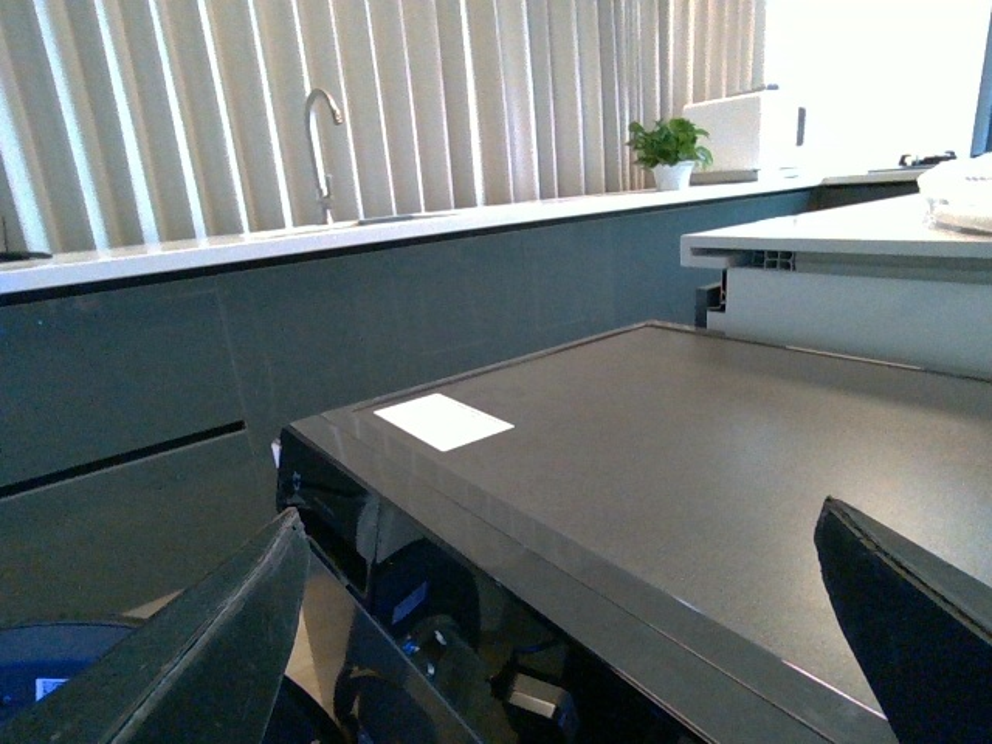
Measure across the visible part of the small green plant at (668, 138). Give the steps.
Real size ≈ 16.9 cm
Edge pixels: (668, 120), (670, 165)
Size in the image = √((670 - 668)² + (165 - 120)²) = 45 px
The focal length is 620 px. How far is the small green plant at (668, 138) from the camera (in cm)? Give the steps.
Distance = focal length · real size / size in the image = 620 · 16.9 / 45 = 232.8 cm
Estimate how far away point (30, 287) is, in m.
1.190
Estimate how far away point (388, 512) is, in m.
0.416
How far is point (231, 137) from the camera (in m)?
1.728
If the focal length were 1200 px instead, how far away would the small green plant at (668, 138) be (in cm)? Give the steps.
Distance = focal length · real size / size in the image = 1200 · 16.9 / 45 = 450.7 cm
